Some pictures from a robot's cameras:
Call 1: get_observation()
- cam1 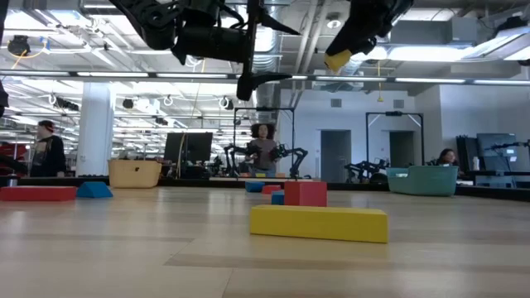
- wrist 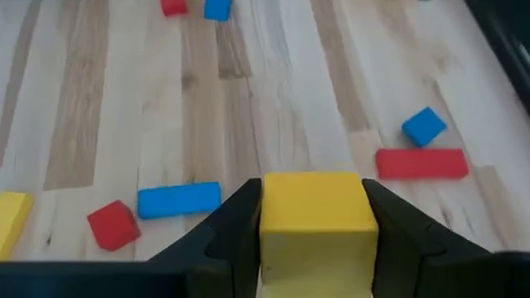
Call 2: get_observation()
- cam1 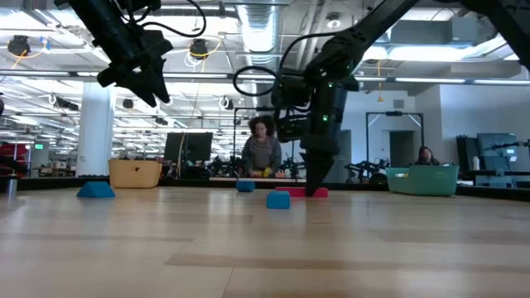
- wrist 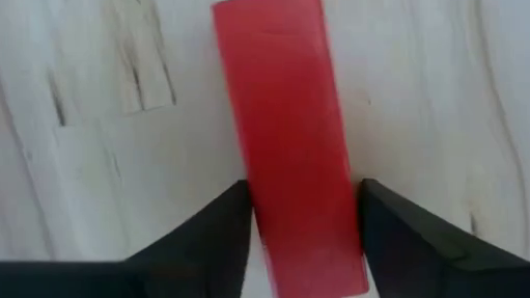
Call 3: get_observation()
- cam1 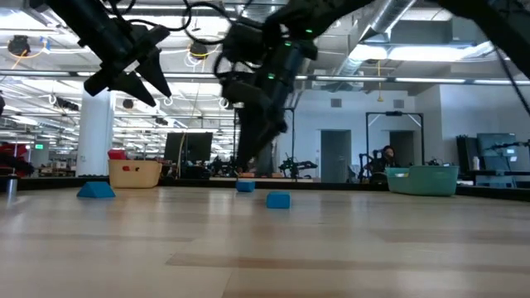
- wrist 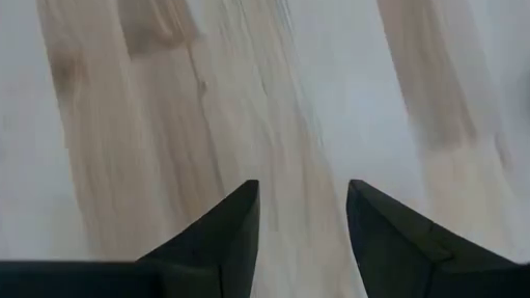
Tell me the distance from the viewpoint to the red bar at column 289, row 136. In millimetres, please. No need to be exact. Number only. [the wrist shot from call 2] 92
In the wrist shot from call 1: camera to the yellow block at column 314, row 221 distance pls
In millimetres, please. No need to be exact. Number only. 85
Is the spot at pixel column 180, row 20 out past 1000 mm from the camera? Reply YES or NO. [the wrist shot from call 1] NO
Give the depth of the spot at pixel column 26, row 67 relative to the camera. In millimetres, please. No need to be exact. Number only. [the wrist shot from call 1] 389
